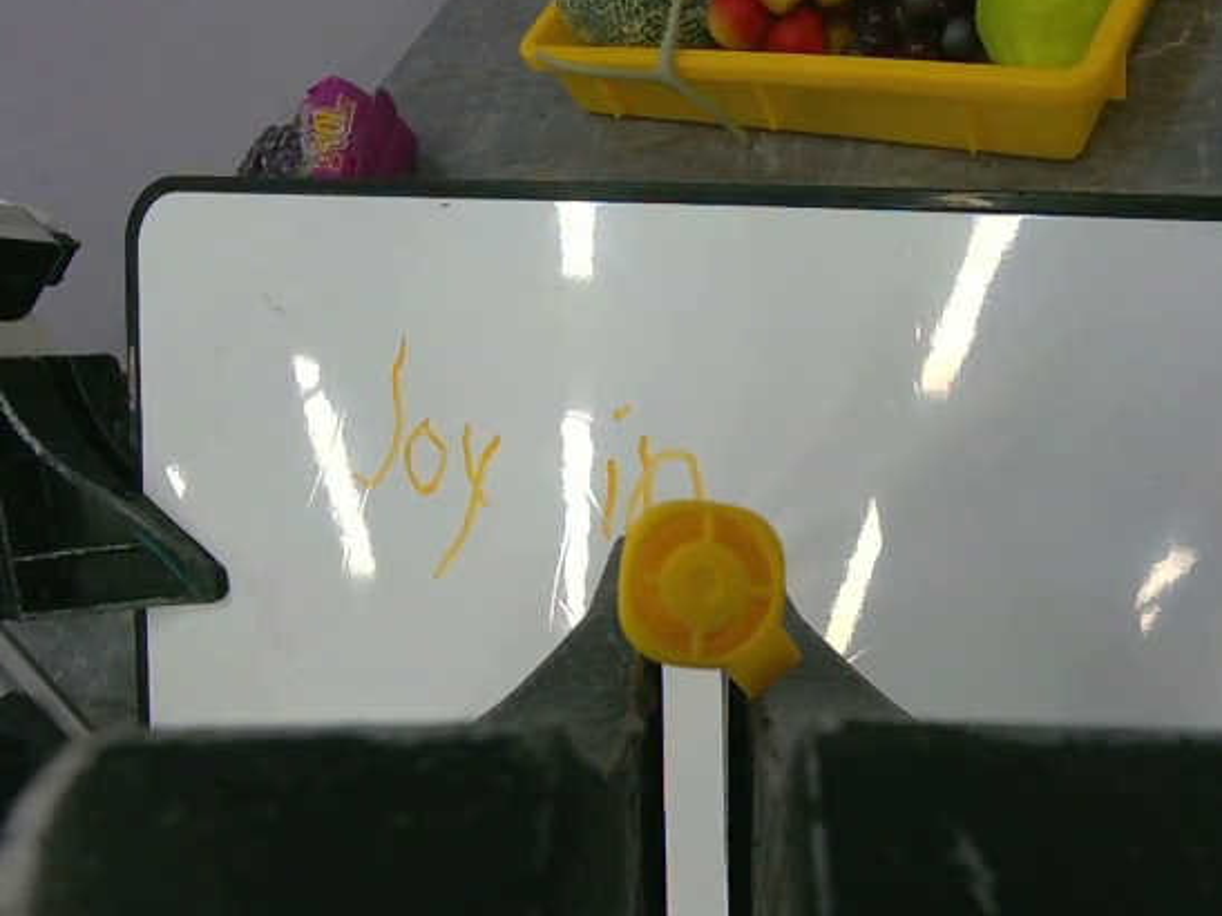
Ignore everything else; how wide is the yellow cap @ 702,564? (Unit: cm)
1.6
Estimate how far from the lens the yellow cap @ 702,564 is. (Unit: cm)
8.3
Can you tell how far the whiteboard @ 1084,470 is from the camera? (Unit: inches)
8.4
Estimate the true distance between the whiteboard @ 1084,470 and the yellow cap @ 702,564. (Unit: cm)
16.1
